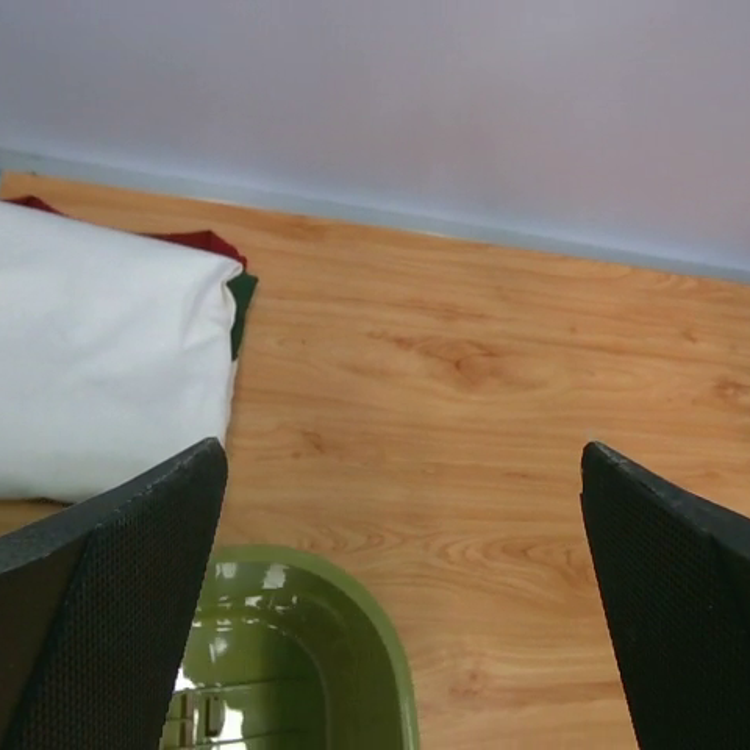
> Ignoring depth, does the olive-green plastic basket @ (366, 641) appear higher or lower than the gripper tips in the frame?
lower
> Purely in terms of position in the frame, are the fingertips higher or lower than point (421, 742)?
higher
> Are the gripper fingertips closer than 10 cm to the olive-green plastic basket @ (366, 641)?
no
